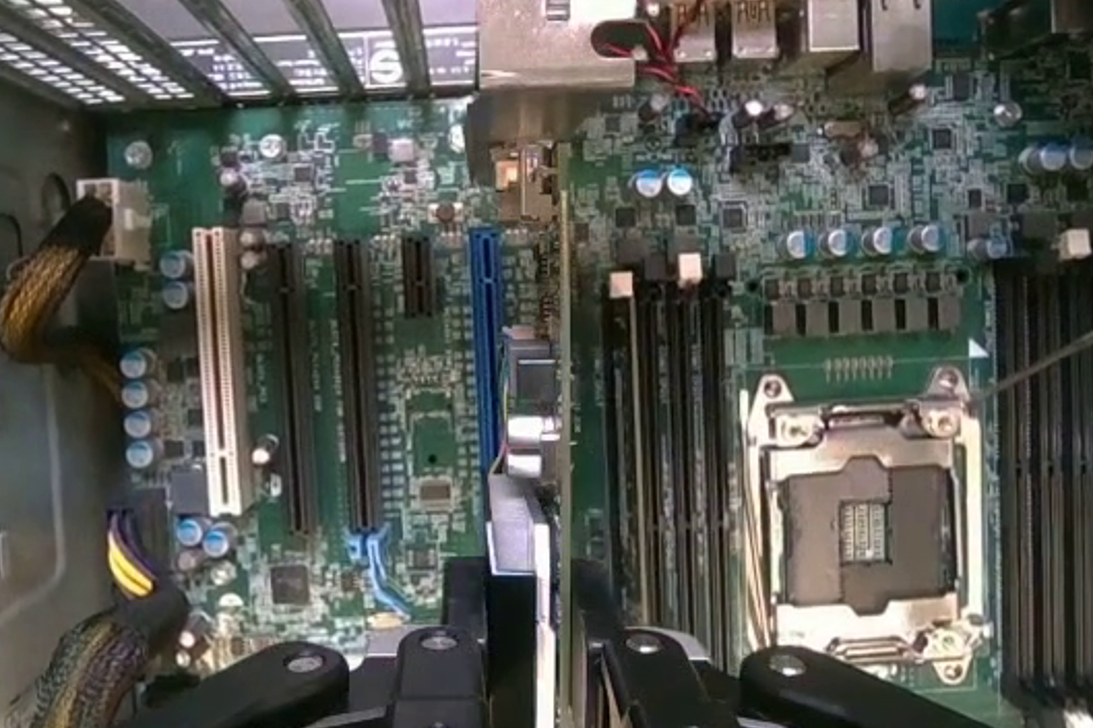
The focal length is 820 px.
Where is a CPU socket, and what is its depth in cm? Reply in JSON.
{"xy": [858, 534], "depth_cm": 25.5}
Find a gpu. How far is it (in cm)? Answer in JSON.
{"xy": [521, 522], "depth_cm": 15.9}
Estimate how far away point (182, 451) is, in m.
0.252
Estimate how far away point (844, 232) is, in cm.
24.4
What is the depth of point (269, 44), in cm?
19.8
